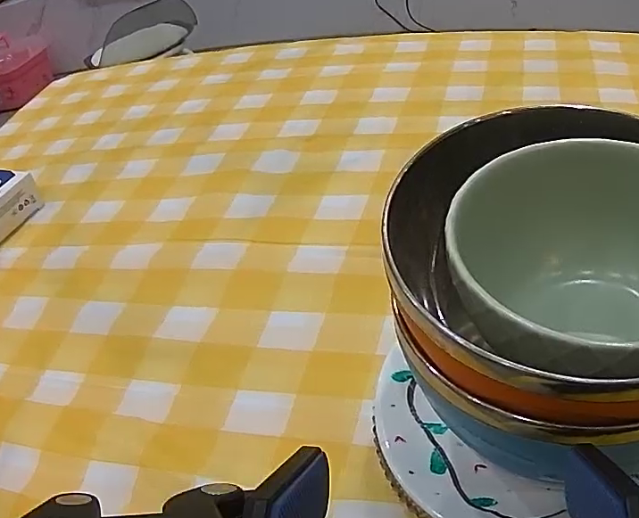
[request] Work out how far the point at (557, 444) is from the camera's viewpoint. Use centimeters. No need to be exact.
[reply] Around 16 centimetres.
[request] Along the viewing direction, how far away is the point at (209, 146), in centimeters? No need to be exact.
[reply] About 51 centimetres from the camera.
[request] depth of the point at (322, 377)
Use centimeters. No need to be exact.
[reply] 31 centimetres, roughly.
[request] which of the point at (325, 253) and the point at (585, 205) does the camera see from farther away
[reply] The point at (325, 253) is more distant.
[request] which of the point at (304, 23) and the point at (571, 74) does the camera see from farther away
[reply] The point at (304, 23), I'd say.
